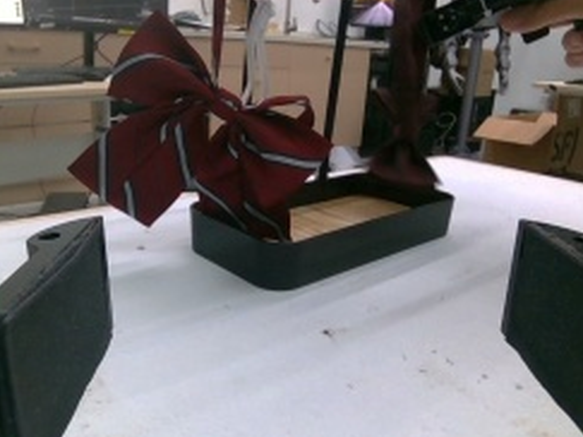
lens-to-spot at x=274, y=380 distance: 22.4 cm.
lens-to-spot at x=176, y=44 distance: 29.2 cm.
lens-to-spot at x=262, y=392 distance: 21.6 cm.
lens-to-spot at x=425, y=428 distance: 20.3 cm.
lens-to-spot at x=212, y=351 distance: 24.1 cm.
lens-to-spot at x=70, y=46 distance: 239.6 cm.
sensor-to-spot at x=296, y=373 distance: 23.0 cm.
